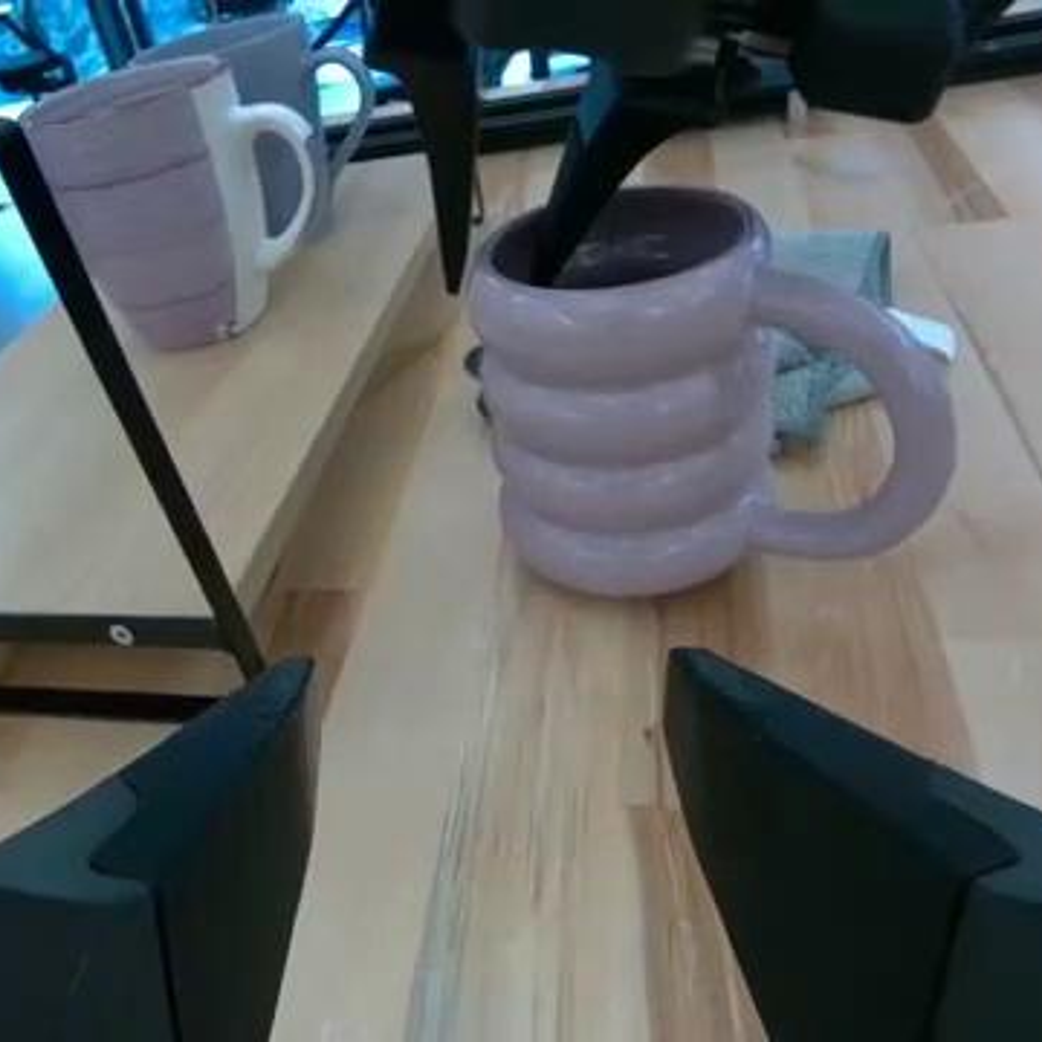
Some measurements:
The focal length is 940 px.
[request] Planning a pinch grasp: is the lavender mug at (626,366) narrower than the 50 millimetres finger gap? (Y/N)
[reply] N.
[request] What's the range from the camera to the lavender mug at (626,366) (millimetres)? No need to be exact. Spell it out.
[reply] Two hundred forty-three millimetres.
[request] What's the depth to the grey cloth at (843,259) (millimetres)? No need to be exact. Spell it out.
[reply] Four hundred thirteen millimetres.
